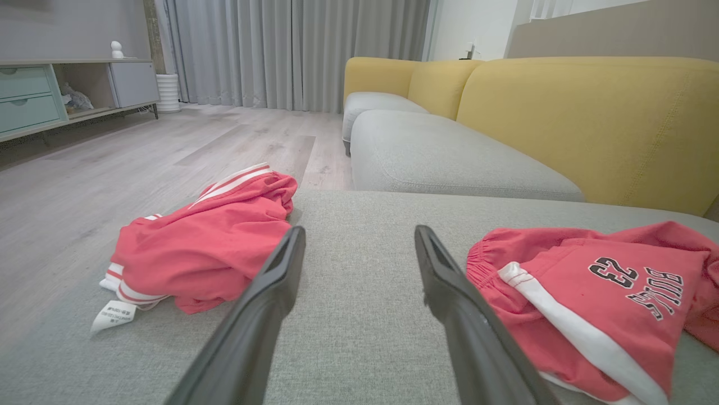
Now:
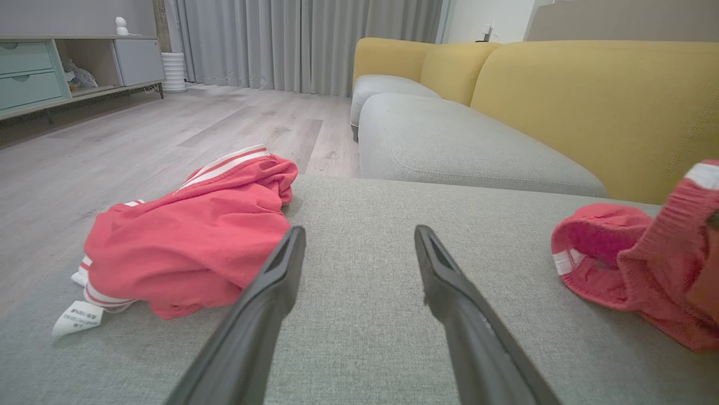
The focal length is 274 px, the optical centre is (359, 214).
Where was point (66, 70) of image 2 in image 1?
[63, 93]
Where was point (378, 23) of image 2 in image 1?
[366, 42]
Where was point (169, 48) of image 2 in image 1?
[164, 70]
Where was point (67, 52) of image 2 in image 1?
[63, 75]
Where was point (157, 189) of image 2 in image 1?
[155, 207]
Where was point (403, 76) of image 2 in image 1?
[392, 92]
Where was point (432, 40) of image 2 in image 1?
[419, 58]
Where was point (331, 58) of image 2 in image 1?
[322, 77]
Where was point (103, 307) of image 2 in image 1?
[136, 304]
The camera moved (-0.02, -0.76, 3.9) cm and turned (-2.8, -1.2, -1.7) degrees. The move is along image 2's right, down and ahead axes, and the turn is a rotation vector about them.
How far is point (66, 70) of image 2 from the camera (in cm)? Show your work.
Same point in image 1: (63, 93)
Lens distortion: too large to triangulate
Depth by eye ≈ 171.2 cm
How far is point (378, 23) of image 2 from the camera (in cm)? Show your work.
Same point in image 1: (366, 42)
Lens distortion: small
Without the rotation = (366, 42) rotated by (2.8, 1.2, 1.7) degrees = (378, 23)
Disparity in x = 378 - 378 = 0 px, too small to triangulate
Depth by eye ≈ 318.1 cm
